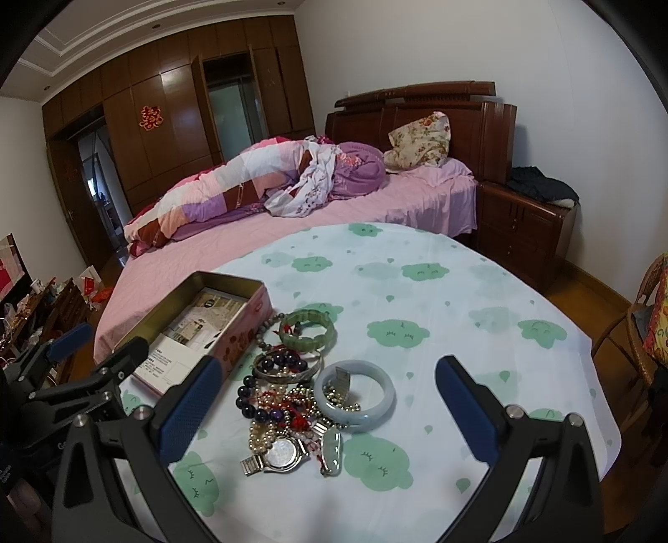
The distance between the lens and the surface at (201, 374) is 8.7 centimetres.
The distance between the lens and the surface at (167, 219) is 103.7 centimetres.
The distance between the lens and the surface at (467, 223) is 116.5 centimetres.
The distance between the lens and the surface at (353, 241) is 44.5 centimetres.
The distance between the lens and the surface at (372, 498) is 13.8 centimetres.
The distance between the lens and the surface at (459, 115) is 109.1 centimetres.
